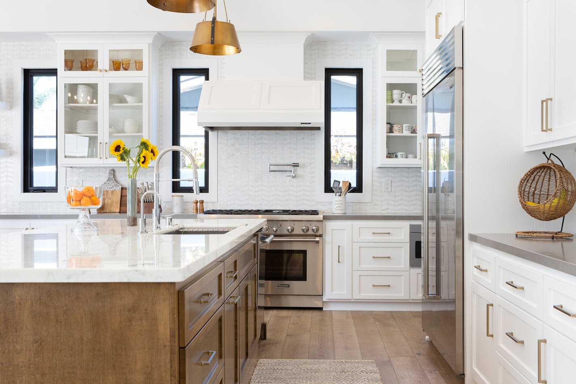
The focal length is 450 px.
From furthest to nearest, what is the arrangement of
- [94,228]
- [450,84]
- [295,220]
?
[295,220], [450,84], [94,228]

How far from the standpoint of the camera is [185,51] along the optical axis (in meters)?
4.54

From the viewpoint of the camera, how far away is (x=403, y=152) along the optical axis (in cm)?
421

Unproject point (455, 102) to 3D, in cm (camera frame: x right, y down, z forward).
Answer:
(93, -50, 250)

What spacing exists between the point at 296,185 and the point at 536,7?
267 cm

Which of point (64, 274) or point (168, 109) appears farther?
point (168, 109)

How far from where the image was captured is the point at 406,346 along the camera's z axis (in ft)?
10.2

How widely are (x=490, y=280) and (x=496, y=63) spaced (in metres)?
1.18

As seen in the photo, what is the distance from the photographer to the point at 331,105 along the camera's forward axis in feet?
15.0

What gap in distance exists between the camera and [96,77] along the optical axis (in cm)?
421

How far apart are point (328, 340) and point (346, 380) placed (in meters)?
0.69

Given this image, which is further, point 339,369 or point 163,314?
point 339,369

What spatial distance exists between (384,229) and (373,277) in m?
0.44

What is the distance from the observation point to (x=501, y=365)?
2.05 meters

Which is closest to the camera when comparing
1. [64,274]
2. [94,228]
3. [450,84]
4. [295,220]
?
[64,274]

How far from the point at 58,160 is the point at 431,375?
3678mm

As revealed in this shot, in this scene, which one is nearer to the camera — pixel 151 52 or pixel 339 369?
pixel 339 369

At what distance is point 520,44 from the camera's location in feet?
8.07

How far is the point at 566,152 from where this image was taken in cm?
247

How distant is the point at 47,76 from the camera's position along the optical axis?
462cm

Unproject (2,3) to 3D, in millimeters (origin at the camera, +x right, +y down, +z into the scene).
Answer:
(-2660, -1753, 4191)

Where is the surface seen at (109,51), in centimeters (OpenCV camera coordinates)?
(-168, -132, 423)

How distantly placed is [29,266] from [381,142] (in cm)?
345
